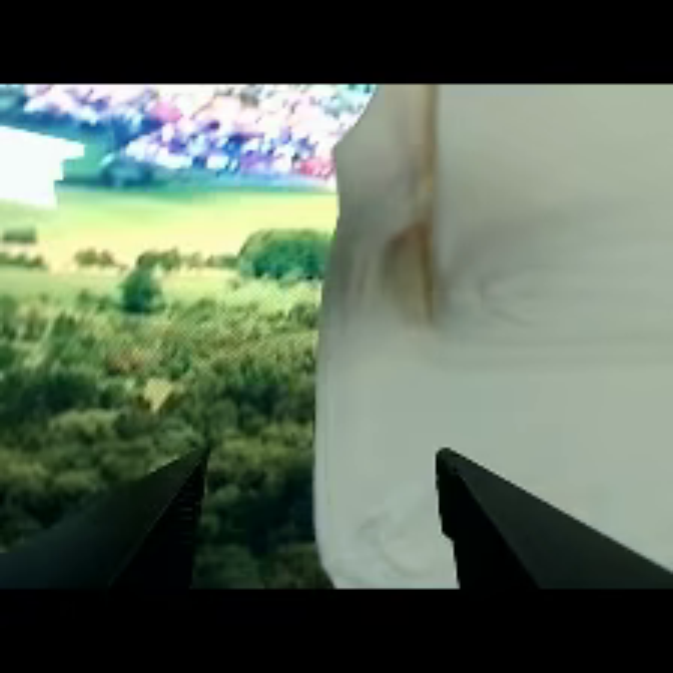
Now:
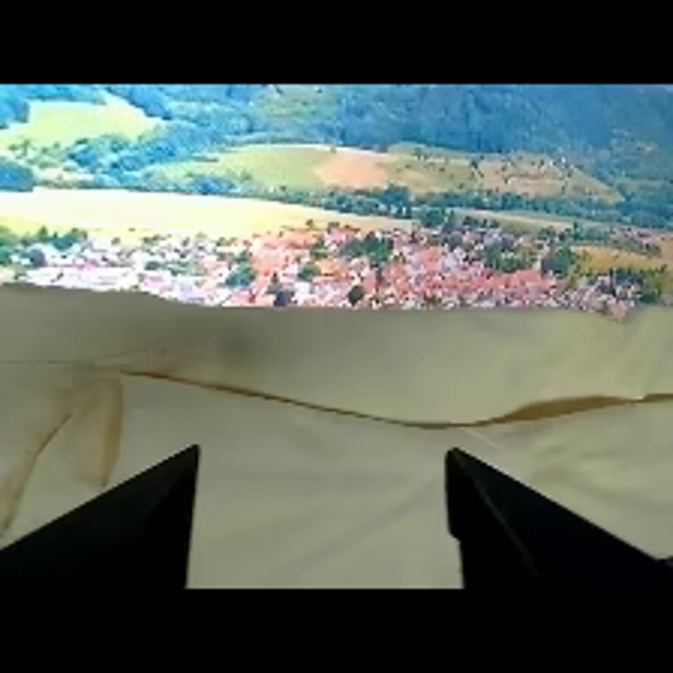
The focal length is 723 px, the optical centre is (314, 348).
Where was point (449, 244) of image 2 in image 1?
out of view
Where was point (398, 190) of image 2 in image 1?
out of view
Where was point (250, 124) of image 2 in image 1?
out of view
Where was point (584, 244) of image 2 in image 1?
out of view
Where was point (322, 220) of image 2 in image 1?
out of view
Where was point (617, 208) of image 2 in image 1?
out of view
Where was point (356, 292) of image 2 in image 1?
out of view
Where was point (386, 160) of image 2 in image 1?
out of view
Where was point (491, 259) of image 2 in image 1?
out of view
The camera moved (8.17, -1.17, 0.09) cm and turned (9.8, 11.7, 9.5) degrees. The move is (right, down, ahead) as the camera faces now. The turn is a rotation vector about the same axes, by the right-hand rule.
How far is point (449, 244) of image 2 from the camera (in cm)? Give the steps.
In image 1: out of view, so can't triangulate
Depth by eye ≈ 34.9 cm
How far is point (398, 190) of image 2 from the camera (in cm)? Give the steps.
In image 1: out of view, so can't triangulate
Depth by eye ≈ 33.0 cm
